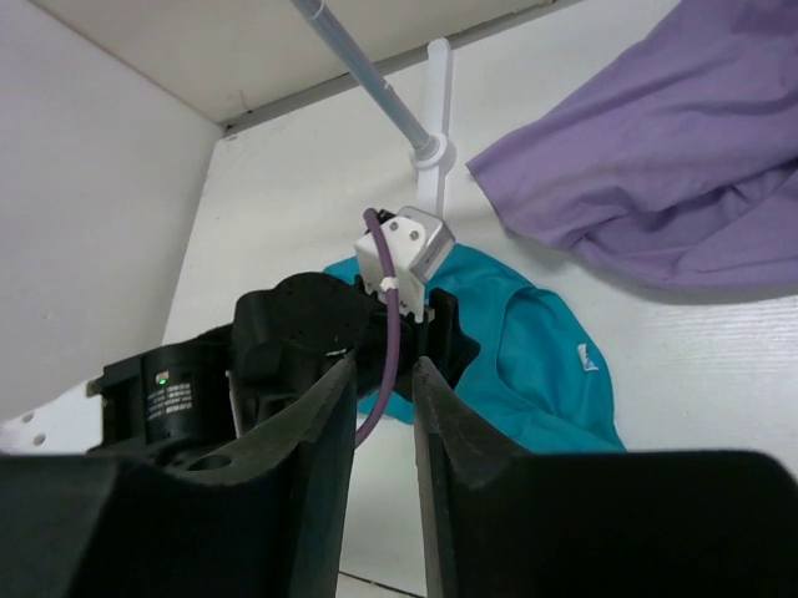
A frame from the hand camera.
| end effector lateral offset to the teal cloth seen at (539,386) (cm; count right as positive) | 13.2 |
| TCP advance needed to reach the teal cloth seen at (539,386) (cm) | 14.9 |
